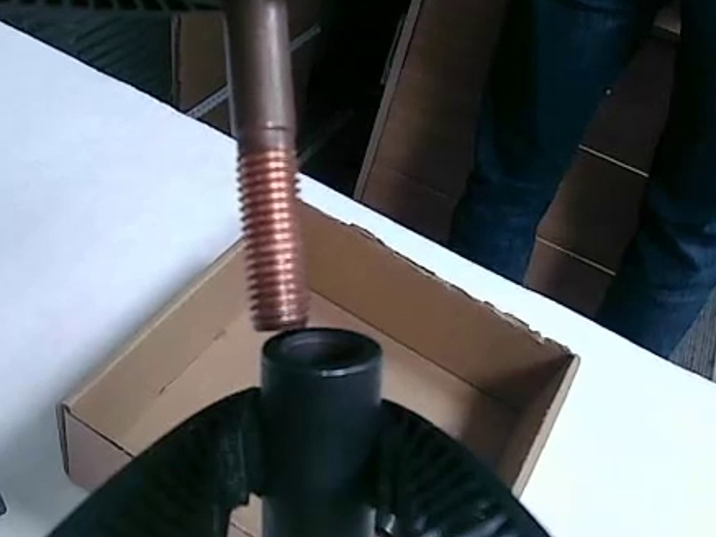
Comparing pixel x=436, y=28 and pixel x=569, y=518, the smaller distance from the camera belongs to pixel x=569, y=518.
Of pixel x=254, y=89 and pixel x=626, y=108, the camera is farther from pixel x=626, y=108.
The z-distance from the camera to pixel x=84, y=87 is 468 mm.
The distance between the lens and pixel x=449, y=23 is 1190 mm.
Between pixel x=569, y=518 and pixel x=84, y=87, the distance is 376 mm.
